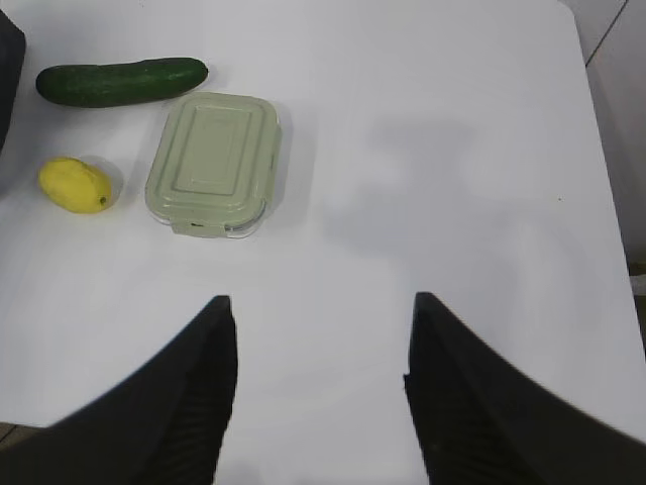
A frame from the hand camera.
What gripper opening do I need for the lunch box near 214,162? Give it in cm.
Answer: 10.7
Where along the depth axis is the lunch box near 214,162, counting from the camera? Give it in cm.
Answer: 43.8
